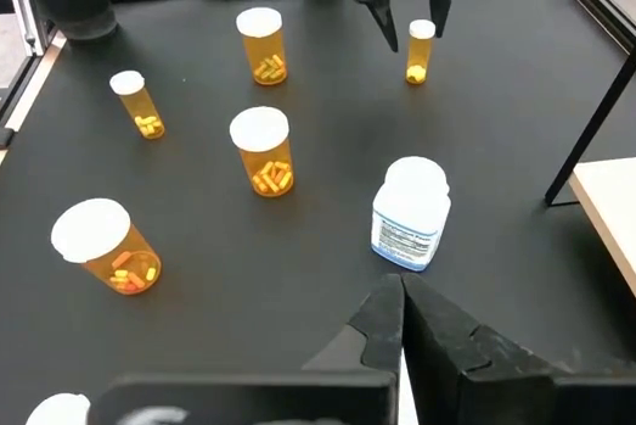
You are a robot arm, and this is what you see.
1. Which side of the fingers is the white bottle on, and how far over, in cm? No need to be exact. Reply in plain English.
Just about 2 cm right.
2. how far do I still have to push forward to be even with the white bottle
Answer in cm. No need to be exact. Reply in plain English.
15 cm or so.
